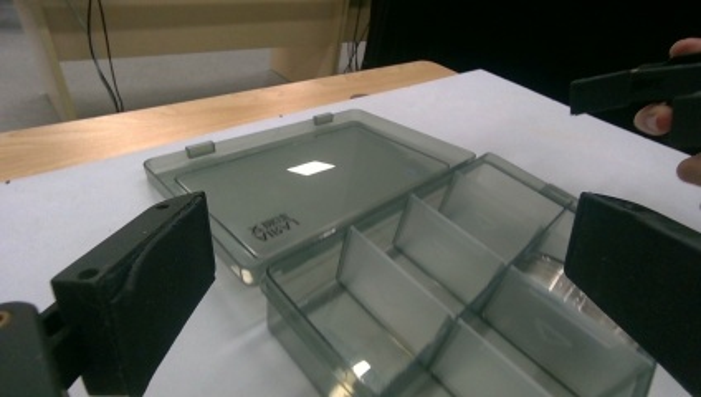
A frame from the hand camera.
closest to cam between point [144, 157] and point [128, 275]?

It's point [128, 275].

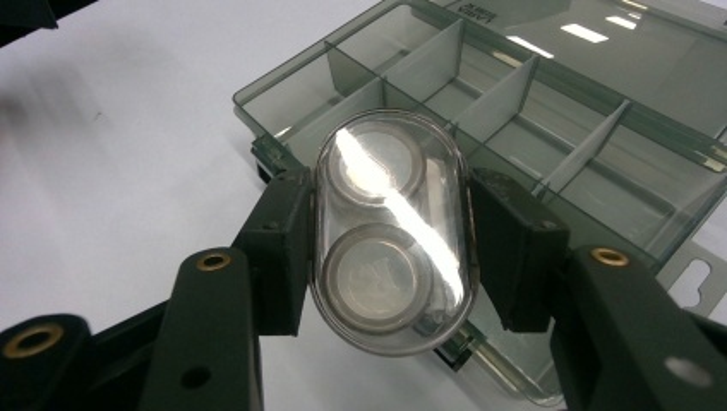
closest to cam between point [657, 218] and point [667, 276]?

It's point [667, 276].

